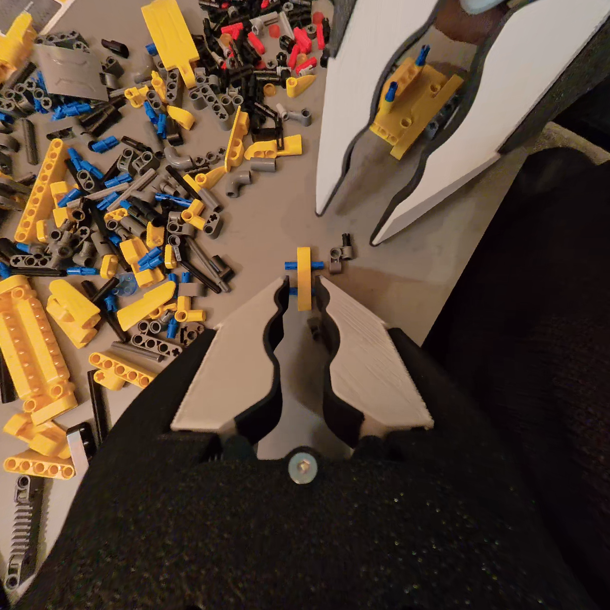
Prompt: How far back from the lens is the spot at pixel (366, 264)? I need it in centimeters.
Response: Estimated at 16.3 centimeters.

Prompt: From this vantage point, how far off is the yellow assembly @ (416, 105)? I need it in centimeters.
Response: 16.8 centimeters or so.

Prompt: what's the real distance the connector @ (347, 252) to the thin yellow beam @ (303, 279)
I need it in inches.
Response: Close to 1.2 inches.

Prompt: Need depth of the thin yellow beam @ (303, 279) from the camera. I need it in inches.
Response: 6.1 inches.

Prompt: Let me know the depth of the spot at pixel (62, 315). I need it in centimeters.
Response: The spot at pixel (62, 315) sits about 15.2 centimeters away.

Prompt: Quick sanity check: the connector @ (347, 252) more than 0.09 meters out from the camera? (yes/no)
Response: Yes

